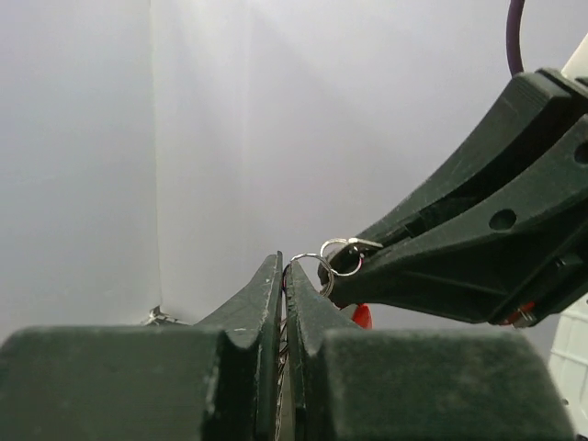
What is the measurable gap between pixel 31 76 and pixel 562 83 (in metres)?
0.700

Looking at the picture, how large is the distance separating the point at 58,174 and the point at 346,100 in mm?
541

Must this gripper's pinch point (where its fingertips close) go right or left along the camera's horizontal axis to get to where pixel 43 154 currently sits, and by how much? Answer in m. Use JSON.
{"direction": "left", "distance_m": 0.415}

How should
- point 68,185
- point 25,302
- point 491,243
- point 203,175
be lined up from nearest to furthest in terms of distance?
point 491,243 → point 25,302 → point 68,185 → point 203,175

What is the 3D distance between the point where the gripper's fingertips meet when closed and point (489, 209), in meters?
0.084

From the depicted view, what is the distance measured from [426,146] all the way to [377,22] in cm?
23.3

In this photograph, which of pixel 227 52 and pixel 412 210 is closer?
pixel 412 210

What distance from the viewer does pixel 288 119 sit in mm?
718

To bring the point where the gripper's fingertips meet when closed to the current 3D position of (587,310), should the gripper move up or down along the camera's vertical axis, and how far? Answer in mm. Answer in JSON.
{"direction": "down", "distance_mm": 83}

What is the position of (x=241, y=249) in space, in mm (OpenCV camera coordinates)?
(-106, 61, 832)

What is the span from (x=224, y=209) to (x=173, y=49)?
360 millimetres

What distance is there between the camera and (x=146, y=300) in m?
0.907

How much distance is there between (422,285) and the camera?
16.6cm

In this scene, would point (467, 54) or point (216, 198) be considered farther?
point (216, 198)

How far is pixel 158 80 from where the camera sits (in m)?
0.798

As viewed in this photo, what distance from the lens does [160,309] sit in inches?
37.96

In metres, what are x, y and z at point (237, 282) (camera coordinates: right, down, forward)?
(-0.118, 0.142, 0.859)

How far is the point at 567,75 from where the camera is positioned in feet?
0.480

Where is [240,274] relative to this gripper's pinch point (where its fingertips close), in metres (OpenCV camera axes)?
(-0.109, 0.102, 0.702)

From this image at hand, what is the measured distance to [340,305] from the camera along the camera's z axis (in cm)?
16.9

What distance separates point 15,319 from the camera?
23.39 inches

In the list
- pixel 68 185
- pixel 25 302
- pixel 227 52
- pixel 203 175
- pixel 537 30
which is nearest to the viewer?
pixel 537 30

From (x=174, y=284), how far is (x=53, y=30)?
1.954 feet

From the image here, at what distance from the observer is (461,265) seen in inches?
6.22

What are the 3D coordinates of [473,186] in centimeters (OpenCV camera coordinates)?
(7.9, -1.5, 15.1)

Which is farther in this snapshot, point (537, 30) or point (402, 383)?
point (537, 30)

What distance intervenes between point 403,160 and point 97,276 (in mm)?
661
